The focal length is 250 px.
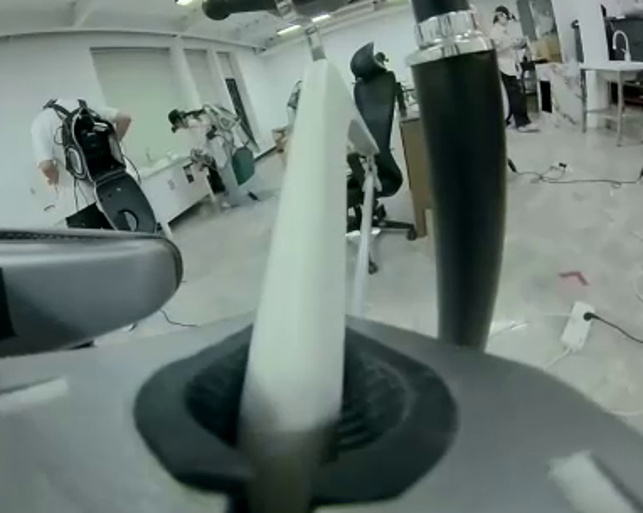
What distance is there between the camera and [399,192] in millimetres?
2130

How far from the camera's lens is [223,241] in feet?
7.577

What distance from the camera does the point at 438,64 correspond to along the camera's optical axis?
9.9 centimetres

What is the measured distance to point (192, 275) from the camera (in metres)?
1.936

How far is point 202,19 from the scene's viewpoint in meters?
2.432

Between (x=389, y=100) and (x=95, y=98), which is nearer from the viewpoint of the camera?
(x=389, y=100)

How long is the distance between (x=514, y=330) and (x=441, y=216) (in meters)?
1.120

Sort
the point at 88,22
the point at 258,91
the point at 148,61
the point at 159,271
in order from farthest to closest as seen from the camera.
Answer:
the point at 258,91 > the point at 148,61 > the point at 88,22 > the point at 159,271

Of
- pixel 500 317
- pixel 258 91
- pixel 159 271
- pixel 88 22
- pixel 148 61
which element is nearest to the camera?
pixel 159 271

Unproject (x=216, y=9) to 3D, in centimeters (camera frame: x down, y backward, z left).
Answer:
(-15.9, -10.7, 6.9)

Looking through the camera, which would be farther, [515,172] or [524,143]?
[524,143]

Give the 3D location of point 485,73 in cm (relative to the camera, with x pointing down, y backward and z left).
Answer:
(-8.6, -9.4, -8.6)

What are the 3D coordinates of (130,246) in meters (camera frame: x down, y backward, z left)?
(0.000, -0.071, 0.062)

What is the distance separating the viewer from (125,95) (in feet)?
7.355

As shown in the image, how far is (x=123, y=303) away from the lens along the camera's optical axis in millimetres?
71

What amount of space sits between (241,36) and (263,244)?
410.1 cm

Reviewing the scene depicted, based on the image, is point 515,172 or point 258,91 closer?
point 515,172

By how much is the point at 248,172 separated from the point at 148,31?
2508 millimetres

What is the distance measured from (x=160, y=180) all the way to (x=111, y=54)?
6.114 feet

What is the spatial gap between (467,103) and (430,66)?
0.090 feet

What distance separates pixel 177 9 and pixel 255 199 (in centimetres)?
298.3

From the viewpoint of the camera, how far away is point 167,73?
8.978 feet

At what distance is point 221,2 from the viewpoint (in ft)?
0.340
